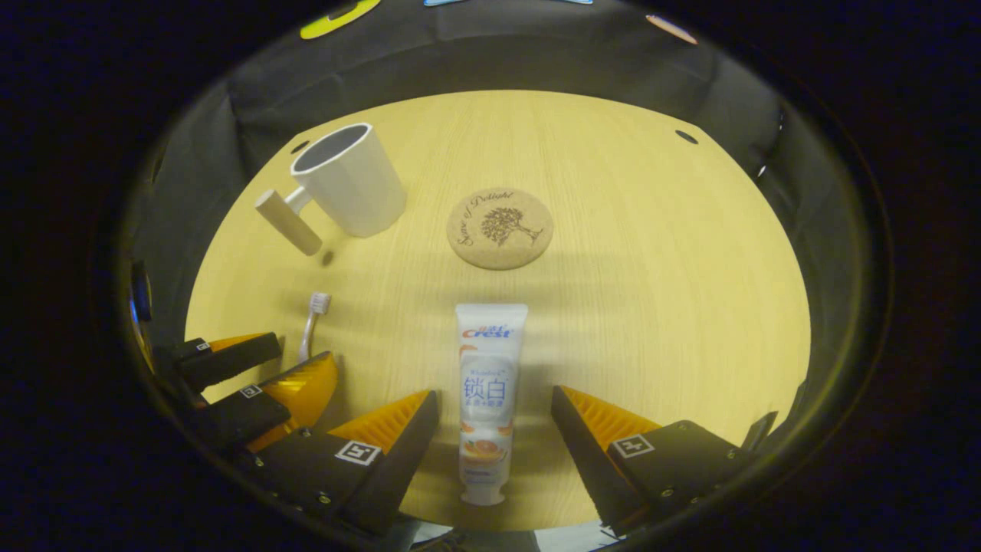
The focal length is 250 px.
If the cup were knocked straight sideways toward the closer of the photo's left and right edges, which edge would it head for, left or right? left
Suppose the cup moved straight down the image without any sideways drift. Would it end up in the left half of the frame? yes
